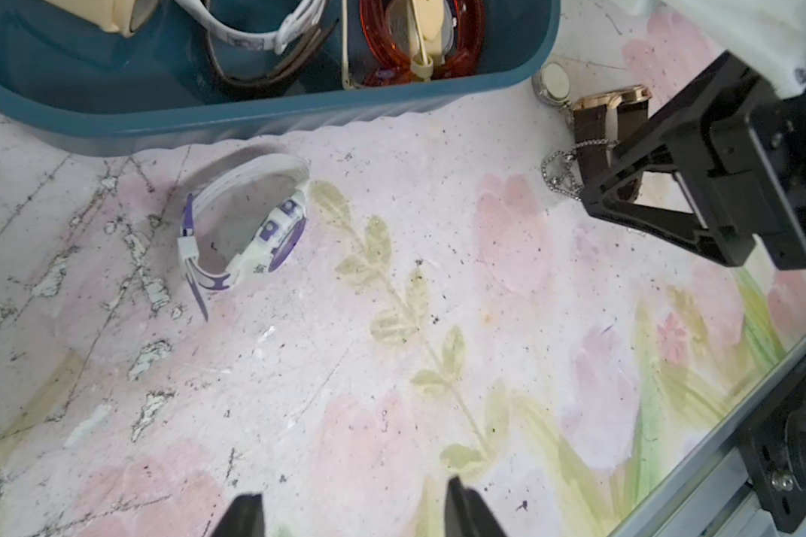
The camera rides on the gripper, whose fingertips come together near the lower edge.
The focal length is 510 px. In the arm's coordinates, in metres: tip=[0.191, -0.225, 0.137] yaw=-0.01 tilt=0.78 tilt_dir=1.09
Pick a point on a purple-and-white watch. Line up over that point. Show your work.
Purple-and-white watch: pixel (263, 255)
Spot straight below the gripper: (228, 430)
Gap right in the image ≈ 0.005 m
Gap up in the image ≈ 0.064 m
Image right, in the arm's axes = (cos(yaw), sin(yaw)) = (cos(-0.01), sin(-0.01)) = (1.000, -0.010)
Image up, in the arm's axes = (-sin(yaw), cos(yaw)) = (0.010, 1.000)
Move = gap right × image right + gap up × image up = 0.005 × (1.000, -0.010) + 0.064 × (0.010, 1.000) = (0.006, 0.064) m
Target = tip + move = (0.191, -0.225) + (0.006, 0.064) = (0.197, -0.161) m
Length of the move = √(0.006² + 0.064²) = 0.064 m
Lined up before the move (within 0.02 m)? 0.064 ≥ 0.02, so no
